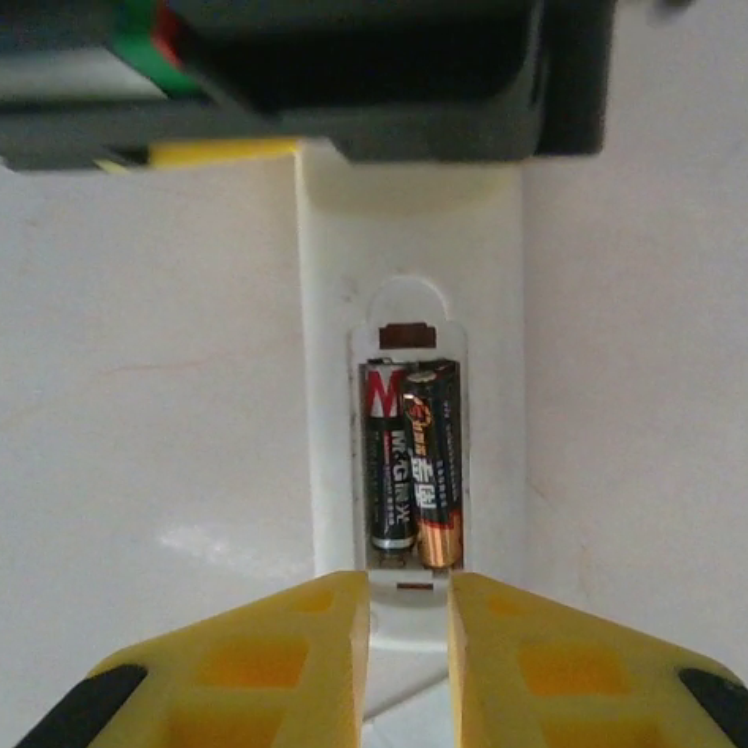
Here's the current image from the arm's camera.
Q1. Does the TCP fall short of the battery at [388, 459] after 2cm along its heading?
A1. Yes.

